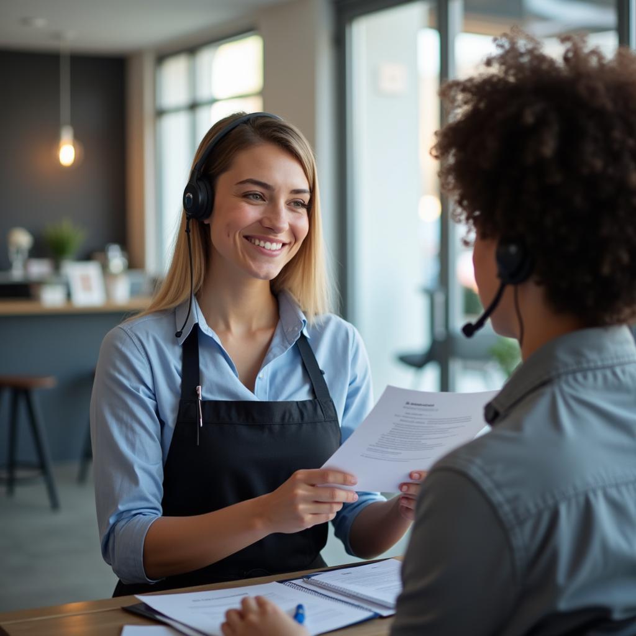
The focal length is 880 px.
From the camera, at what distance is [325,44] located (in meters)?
5.92

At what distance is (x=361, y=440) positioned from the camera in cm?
136

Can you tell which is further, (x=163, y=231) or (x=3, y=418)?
(x=163, y=231)

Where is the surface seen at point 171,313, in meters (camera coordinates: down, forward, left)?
(-0.01, 1.82, 0.30)

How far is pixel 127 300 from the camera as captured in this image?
6117 millimetres

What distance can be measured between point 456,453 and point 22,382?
436 cm

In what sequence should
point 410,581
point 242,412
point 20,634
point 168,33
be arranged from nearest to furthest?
point 410,581, point 20,634, point 242,412, point 168,33

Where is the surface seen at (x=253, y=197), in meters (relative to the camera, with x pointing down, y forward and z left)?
(-0.25, 1.83, 0.13)

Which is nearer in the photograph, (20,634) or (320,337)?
(20,634)

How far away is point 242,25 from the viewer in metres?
7.27

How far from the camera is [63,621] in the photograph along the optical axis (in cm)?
126

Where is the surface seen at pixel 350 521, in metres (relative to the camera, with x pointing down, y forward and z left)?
(0.41, 1.80, -0.07)

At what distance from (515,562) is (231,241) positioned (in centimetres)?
113

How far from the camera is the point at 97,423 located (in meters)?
1.64

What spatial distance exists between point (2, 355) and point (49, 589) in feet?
7.41

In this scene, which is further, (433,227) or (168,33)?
(168,33)

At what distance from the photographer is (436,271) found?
17.8 feet

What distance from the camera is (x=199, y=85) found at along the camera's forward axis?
826 centimetres

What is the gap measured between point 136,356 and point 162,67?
24.8ft

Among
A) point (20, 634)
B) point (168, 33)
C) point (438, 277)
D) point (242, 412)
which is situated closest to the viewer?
point (20, 634)

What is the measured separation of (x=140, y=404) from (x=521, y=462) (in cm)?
97

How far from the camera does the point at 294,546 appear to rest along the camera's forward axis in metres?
1.68

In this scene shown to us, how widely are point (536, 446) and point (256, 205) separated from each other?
109 centimetres
